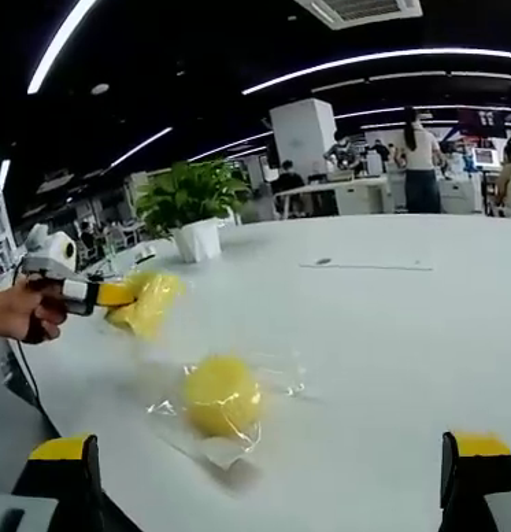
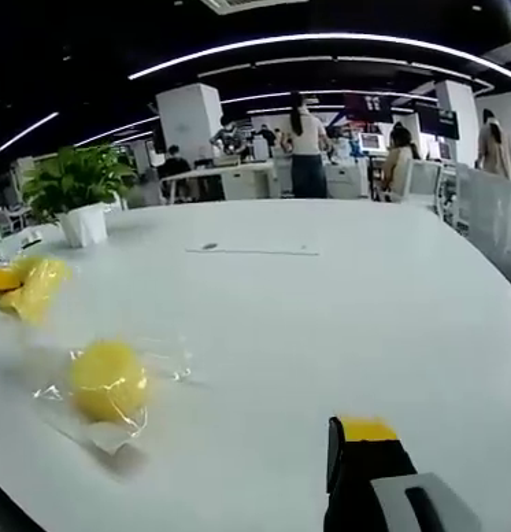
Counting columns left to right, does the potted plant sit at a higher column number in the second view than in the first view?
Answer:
no
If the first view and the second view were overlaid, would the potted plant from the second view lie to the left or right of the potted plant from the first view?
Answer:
left
